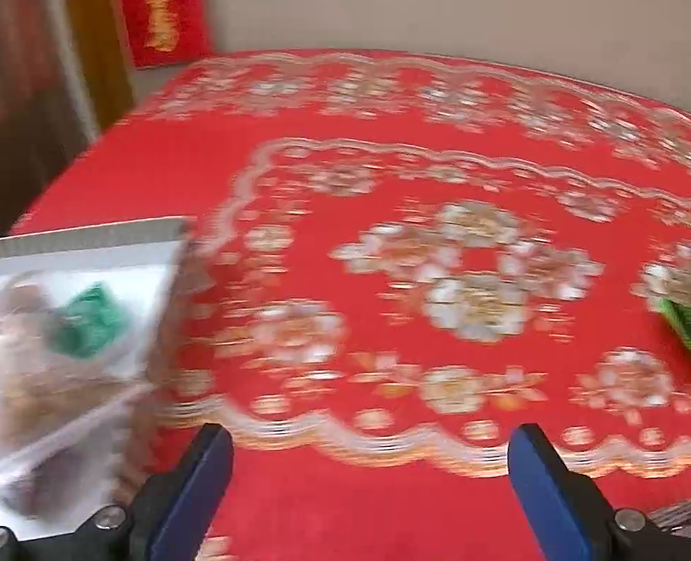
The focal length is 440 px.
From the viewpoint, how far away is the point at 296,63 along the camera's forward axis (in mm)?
547

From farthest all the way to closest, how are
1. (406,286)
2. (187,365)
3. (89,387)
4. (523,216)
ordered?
(523,216) > (406,286) > (187,365) > (89,387)

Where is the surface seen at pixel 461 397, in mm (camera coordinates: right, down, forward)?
(57, 57, 204)

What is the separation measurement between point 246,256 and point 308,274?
0.04 metres

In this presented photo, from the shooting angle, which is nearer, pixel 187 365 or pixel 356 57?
pixel 187 365

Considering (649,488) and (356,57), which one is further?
(356,57)

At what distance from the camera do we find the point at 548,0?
483 mm

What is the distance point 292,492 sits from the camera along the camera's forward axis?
0.567ft

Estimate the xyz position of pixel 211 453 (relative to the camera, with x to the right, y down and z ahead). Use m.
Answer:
(-0.033, 0.041, 0.097)

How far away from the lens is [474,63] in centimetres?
55.6

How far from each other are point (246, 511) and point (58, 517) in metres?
0.10

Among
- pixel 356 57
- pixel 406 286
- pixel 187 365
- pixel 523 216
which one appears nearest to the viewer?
pixel 187 365

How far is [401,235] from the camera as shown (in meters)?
0.29

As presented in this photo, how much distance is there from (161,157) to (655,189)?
47.4cm

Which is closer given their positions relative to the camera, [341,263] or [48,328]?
[48,328]

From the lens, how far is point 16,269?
10.34 inches

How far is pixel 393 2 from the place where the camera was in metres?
0.54

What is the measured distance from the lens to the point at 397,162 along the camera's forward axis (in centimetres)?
35.2

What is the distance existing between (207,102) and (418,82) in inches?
9.78

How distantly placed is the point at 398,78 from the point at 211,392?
440 mm

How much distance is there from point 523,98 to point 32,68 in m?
0.69

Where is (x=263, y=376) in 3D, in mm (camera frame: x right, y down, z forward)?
(-42, 48, 214)

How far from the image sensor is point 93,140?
0.65 meters
